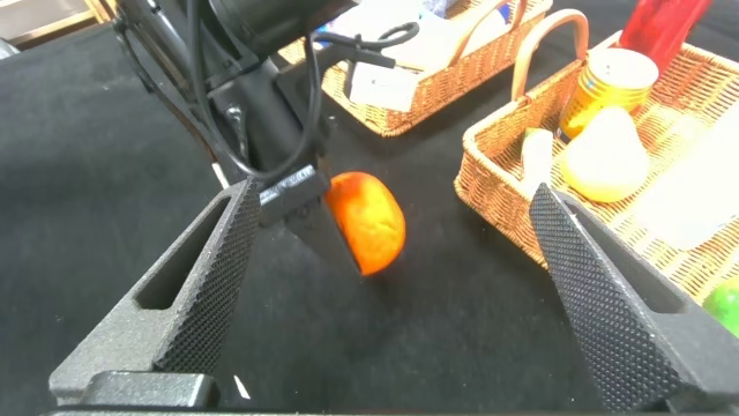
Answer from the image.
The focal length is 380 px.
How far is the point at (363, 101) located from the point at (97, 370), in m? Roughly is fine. ~0.22 meters
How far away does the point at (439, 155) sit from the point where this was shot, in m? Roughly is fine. ~0.43 meters
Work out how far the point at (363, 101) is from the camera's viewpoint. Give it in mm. ~251 millimeters
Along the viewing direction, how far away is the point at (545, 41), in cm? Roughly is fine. ~54 centimeters
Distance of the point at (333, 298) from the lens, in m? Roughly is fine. ~0.34 meters
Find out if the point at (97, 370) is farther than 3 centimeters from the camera yes
